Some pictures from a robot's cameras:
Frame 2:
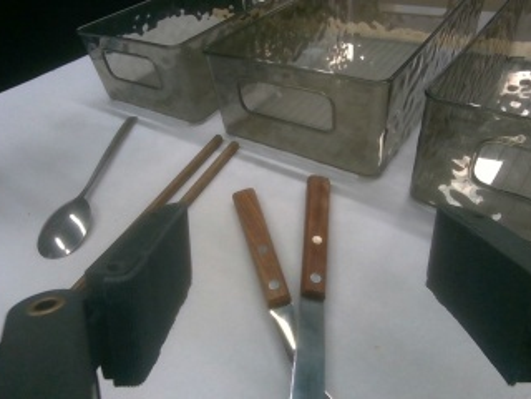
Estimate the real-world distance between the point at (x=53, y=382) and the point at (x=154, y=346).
That's roughly 2.9 centimeters.
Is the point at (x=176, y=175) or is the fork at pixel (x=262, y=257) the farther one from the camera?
I think the point at (x=176, y=175).
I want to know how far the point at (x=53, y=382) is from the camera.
It's 4.6 centimeters away.
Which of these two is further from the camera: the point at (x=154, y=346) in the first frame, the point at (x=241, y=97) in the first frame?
I think the point at (x=241, y=97) in the first frame.
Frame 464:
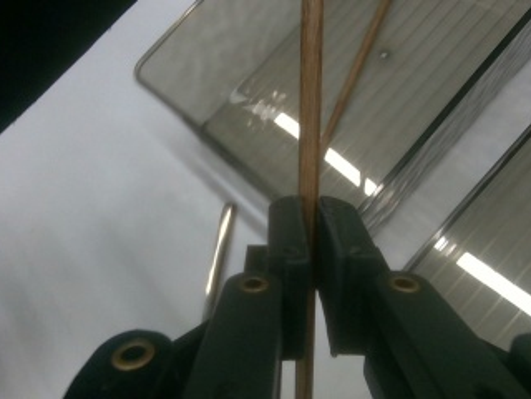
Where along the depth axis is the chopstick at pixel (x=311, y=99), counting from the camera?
8.8 centimeters, roughly.
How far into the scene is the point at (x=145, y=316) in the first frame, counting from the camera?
Its depth is about 6.9 centimeters.
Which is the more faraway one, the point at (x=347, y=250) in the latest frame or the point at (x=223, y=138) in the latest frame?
The point at (x=223, y=138) in the latest frame is further away.
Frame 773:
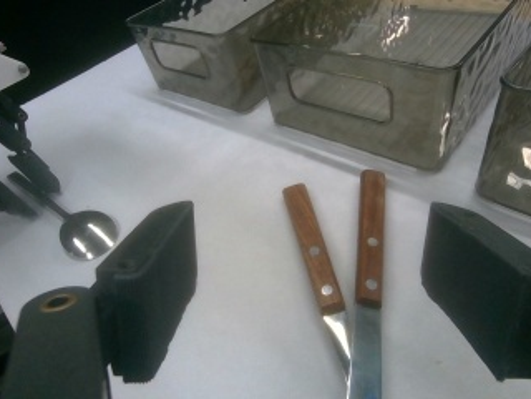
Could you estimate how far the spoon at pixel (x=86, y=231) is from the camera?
The spoon at pixel (x=86, y=231) sits about 27.1 centimeters away.
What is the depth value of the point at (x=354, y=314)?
It's roughly 18.7 centimeters from the lens.
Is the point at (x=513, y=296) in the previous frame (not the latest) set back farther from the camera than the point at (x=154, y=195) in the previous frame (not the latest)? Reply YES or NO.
NO
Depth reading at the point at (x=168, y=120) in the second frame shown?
Depth: 28.8 centimeters.
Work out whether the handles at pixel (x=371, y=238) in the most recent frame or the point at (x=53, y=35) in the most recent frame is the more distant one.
The point at (x=53, y=35) in the most recent frame, by depth.
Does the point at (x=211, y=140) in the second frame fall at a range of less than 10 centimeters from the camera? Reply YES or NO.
NO
